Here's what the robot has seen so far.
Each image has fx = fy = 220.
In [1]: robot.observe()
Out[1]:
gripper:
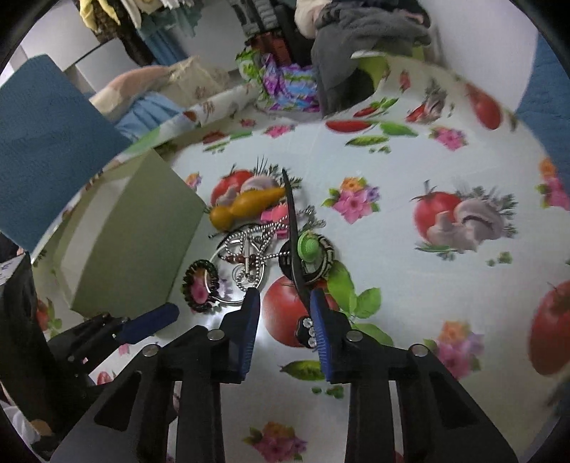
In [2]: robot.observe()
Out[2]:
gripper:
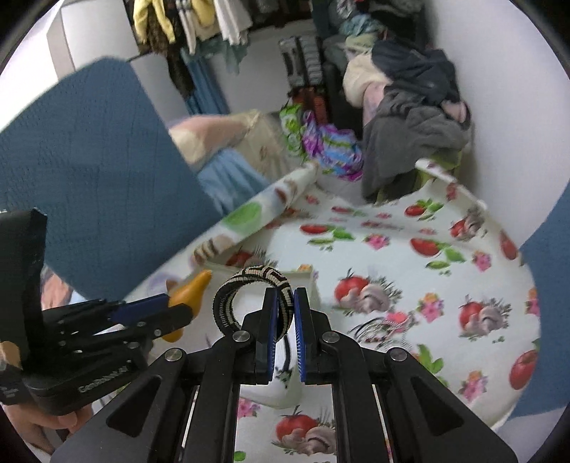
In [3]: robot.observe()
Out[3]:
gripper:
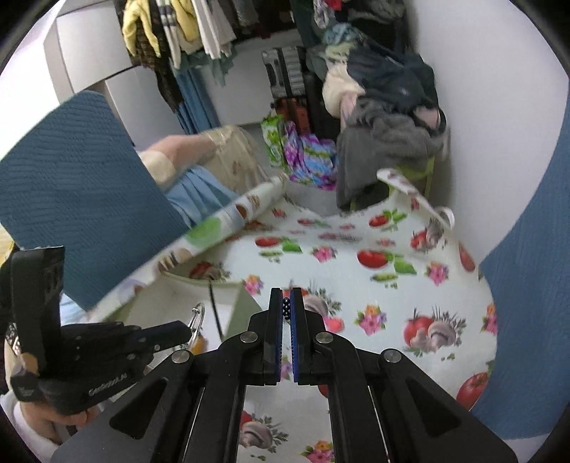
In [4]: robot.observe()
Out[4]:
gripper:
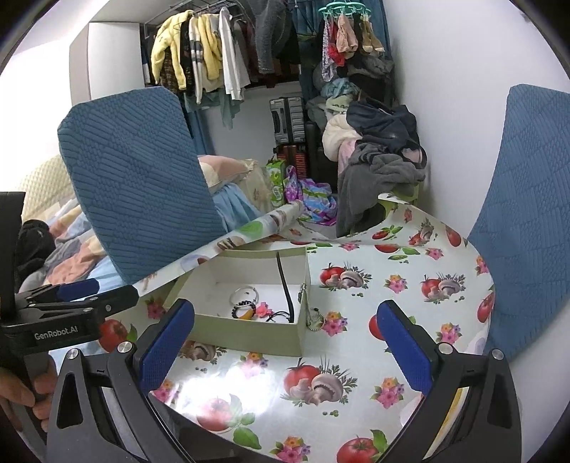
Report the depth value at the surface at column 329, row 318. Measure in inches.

16 inches.

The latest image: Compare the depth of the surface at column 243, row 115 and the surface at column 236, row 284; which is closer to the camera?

The surface at column 236, row 284.

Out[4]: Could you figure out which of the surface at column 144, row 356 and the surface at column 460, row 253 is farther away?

The surface at column 460, row 253.

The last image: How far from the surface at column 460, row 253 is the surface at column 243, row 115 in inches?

94 inches.

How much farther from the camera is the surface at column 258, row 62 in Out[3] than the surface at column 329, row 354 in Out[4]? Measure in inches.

49 inches.

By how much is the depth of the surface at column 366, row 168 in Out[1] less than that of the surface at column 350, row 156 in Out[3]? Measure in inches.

19 inches.

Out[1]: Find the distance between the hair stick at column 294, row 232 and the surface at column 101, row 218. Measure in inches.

15 inches.

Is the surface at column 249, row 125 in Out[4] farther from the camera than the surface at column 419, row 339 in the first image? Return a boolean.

True

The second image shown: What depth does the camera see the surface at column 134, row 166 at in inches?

12 inches.

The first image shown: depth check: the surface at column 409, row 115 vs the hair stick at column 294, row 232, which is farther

The surface at column 409, row 115.

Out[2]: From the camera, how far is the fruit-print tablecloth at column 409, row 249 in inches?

15 inches.

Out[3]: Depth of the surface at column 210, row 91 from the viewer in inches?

78 inches.

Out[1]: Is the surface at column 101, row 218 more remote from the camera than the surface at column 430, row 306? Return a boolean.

True

